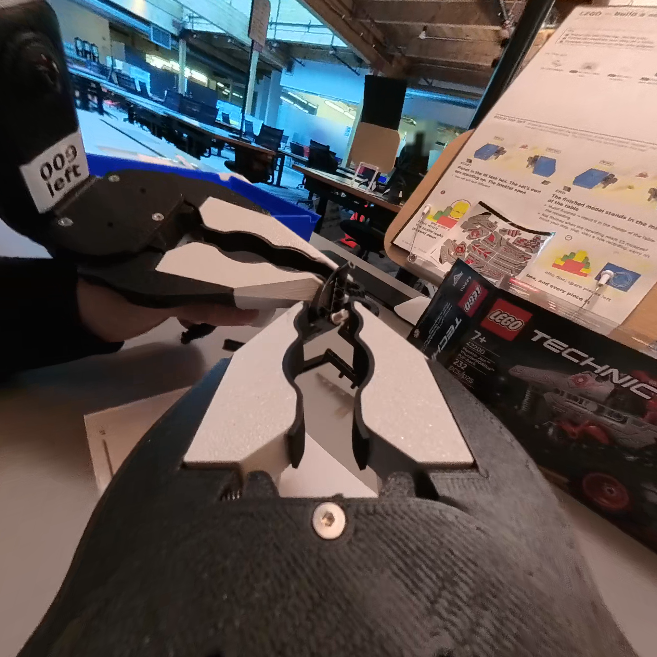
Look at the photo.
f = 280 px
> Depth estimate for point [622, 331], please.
approximately 245 mm
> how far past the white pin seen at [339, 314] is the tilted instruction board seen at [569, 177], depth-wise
approximately 199 mm
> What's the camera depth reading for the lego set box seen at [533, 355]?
approximately 243 mm
